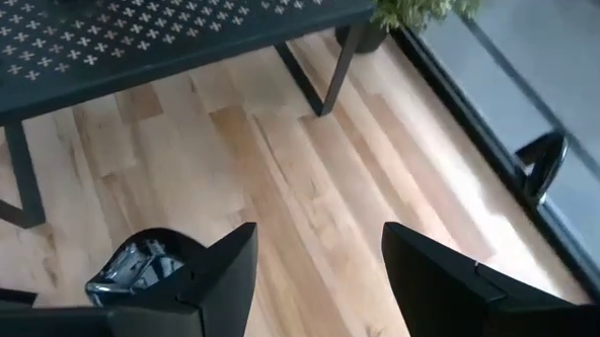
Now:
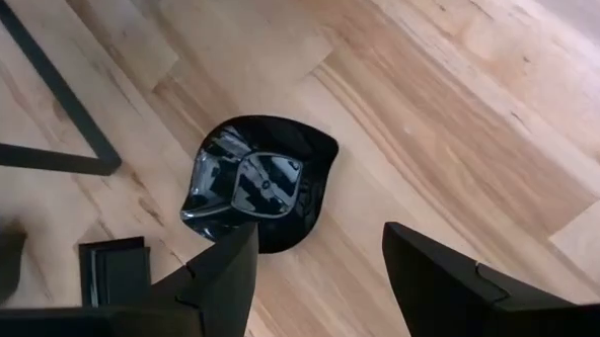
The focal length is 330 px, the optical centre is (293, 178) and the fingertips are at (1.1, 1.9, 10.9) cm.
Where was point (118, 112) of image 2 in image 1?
[62, 180]
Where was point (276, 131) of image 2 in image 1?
[186, 249]
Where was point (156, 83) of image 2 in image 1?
[108, 173]
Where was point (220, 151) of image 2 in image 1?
[147, 251]
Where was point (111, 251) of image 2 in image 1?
out of view
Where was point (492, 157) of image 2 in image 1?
[315, 313]
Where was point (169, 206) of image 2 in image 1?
[72, 274]
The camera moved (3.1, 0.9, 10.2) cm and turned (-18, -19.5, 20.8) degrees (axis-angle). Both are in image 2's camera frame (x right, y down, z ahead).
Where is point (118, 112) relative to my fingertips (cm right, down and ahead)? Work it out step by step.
In image 1: (62, 180)
Lens distortion: small
Without the rotation = (62, 180) rotated by (18, 19.5, -20.8) degrees = (194, 136)
Parallax in x = 194 - 118 = 76 px
Pixels from centre = 194 - 293 = -99 px
Depth = (focal length · move right - pixels from centre · move ahead) / parallax = (330 · 3.1 - (-99) · 10.2) / 76 = (1023 - (-1009.8)) / 76 = 2032.8 / 76 = 26.7 cm
Right of the camera ≈ -14.4 cm
Down from the camera ≈ -5.4 cm
From the fingertips = (right, down, depth) - fingertips = (-14.4, -5.4, 26.7) - (1.1, 1.9, 10.9) = (-15.5, -7.3, 15.8) cm
Between the fingers? no
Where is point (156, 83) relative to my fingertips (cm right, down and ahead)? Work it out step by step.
In image 1: (108, 173)
Lens distortion: small
Without the rotation = (108, 173) rotated by (18, 19.5, -20.8) degrees = (223, 116)
Parallax in x = 223 - 156 = 67 px
Pixels from centre = 223 - 293 = -70 px
Depth = (focal length · move right - pixels from centre · move ahead) / parallax = (330 · 3.1 - (-70) · 10.2) / 67 = (1023 - (-714)) / 67 = 1737 / 67 = 25.9 cm
Right of the camera = (x - centre x) · depth / focal length = (156 - 293) · 25.9 / 330 = -10.8 cm
Down from the camera = (y - centre y) · depth / focal length = (83 - 178) · 25.9 / 330 = -7.5 cm
From the fingertips = (right, down, depth) - fingertips = (-10.8, -7.5, 25.9) - (1.1, 1.9, 10.9) = (-11.9, -9.4, 15.0) cm
Between the fingers? no
